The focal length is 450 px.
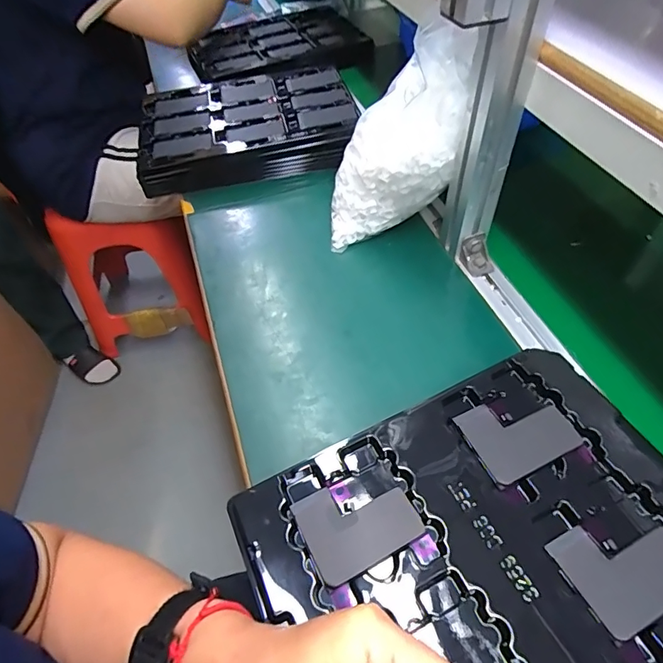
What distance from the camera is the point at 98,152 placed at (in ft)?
2.934

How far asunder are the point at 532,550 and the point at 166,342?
1.189 metres

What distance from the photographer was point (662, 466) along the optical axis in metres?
0.314

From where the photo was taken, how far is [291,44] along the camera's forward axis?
0.850m

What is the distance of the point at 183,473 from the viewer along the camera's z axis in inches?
52.58

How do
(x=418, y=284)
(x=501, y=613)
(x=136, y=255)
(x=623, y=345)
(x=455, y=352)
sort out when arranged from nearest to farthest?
(x=501, y=613)
(x=455, y=352)
(x=418, y=284)
(x=623, y=345)
(x=136, y=255)

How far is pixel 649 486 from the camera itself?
306 mm

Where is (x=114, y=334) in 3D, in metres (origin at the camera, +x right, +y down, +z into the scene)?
(-0.606, 0.009, 1.262)

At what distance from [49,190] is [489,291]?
3.130 ft

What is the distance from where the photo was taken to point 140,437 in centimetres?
131.8

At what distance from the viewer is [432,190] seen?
19.79 inches

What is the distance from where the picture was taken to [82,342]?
4.122 ft

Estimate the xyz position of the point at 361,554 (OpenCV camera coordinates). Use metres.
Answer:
(0.020, 0.148, 0.301)

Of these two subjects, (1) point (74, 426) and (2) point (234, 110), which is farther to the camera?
(1) point (74, 426)

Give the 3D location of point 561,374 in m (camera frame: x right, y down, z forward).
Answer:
(0.184, 0.035, 0.362)

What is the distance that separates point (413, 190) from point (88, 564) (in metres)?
0.444

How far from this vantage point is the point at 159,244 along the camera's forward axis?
1.122 m

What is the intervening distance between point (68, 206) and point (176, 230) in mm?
226

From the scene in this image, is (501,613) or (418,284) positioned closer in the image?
(501,613)

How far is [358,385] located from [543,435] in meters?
0.171

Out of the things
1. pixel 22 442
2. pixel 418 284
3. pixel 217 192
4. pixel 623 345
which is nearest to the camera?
pixel 418 284

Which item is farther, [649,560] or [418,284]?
[418,284]

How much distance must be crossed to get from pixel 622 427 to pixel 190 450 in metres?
1.233
